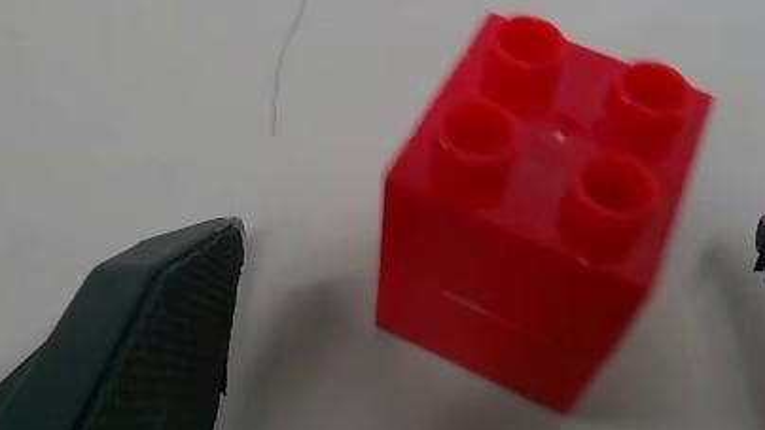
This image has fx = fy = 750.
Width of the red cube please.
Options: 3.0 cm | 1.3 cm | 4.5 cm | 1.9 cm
3.0 cm
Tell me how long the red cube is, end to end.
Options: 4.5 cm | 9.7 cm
4.5 cm
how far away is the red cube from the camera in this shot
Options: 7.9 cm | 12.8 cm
7.9 cm
